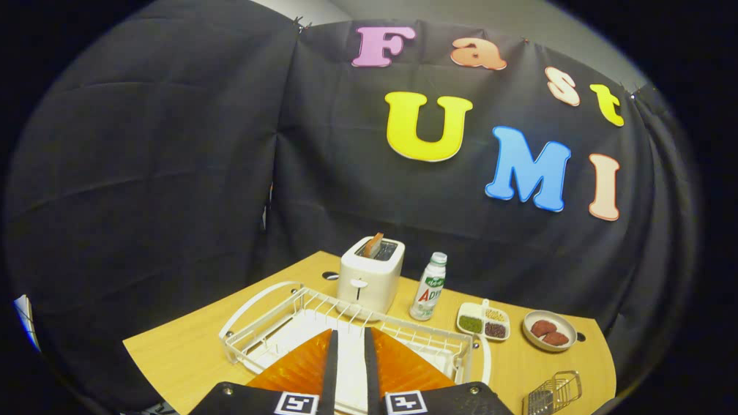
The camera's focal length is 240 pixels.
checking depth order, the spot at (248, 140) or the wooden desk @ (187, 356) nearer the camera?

The wooden desk @ (187, 356) is closer.

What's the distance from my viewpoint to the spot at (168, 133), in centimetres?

Maybe 54.8 cm.

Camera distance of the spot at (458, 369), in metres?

It's 0.338 m away.

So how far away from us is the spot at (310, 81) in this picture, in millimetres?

Looks like 967 mm.

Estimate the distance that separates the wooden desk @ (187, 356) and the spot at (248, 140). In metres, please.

Estimated: 0.902 m.

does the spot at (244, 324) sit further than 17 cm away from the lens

yep

